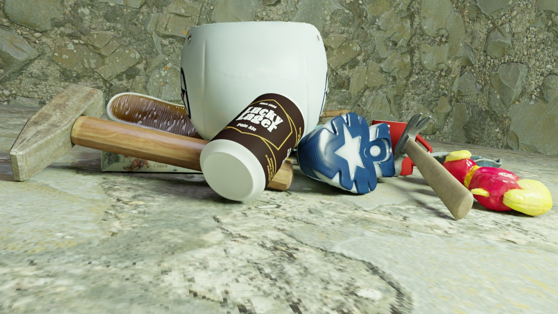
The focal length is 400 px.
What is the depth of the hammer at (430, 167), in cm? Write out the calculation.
Edge pixels: (409, 120), (461, 218)
Physical size parallel to the image plane ~ 15.7 cm
Size in the image = sqrt((461 - 409)**2 + (218 - 120)**2) = 111 px
Depth = focal length * physical size / size in the image = 400 * 15.7 / 111 = 56.6 cm
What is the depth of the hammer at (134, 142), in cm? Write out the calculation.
Edge pixels: (8, 152), (292, 163)
Physical size parallel to the image plane ~ 33.1 cm
Size in the image = sqrt((292 - 8)**2 + (163 - 152)**2) = 284 px
Depth = focal length * physical size / size in the image = 400 * 33.1 / 284 = 46.6 cm
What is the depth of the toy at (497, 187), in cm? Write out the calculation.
Edge pixels: (442, 163), (550, 209)
Physical size parallel to the image plane ~ 14.9 cm
Size in the image = sqrt((550 - 442)**2 + (209 - 163)**2) = 117 px
Depth = focal length * physical size / size in the image = 400 * 14.9 / 117 = 50.9 cm
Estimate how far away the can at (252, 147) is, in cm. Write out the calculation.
Edge pixels: (212, 188), (296, 105)
Physical size parallel to the image plane ~ 12.6 cm
Size in the image = sqrt((296 - 212)**2 + (188 - 105)**2) = 118 px
Depth = focal length * physical size / size in the image = 400 * 12.6 / 118 = 42.7 cm
